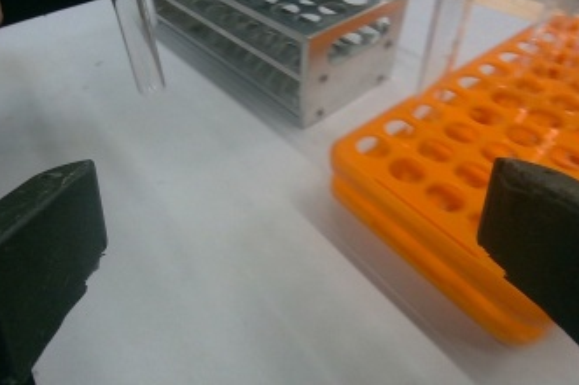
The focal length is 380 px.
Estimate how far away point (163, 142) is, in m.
0.286
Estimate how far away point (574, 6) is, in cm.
18.7
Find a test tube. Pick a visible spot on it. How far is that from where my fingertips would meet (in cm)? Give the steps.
Where the fingertips would meet: at (293, 196), depth ≈ 11.2 cm
Test tube: at (453, 2), depth ≈ 17.3 cm
Ahead = object depth - fingertip depth = 17.3 - 11.2 = 6.1 cm
Right of the fingertips ≈ 7.8 cm
Down from the fingertips ≈ -8.5 cm
Total distance = √(ahead² + right² + down²) = √(6.1² + 7.8² + (-8.5)²) = 13.0 cm
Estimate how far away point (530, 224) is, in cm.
7.2
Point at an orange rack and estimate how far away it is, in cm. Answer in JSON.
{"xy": [525, 105], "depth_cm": 21.8}
